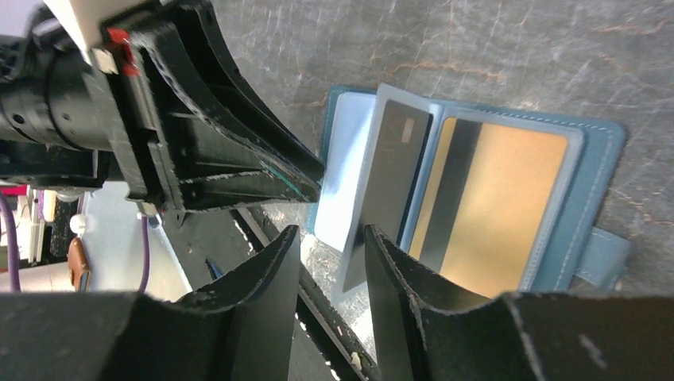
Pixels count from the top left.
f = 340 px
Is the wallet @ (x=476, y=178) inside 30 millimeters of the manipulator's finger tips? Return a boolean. false
